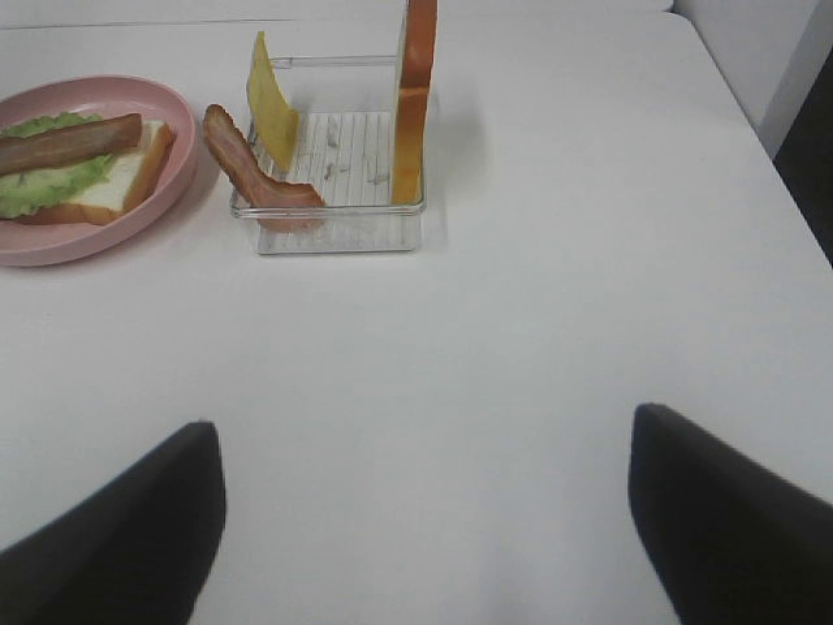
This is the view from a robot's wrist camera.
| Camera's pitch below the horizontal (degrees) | 52 |
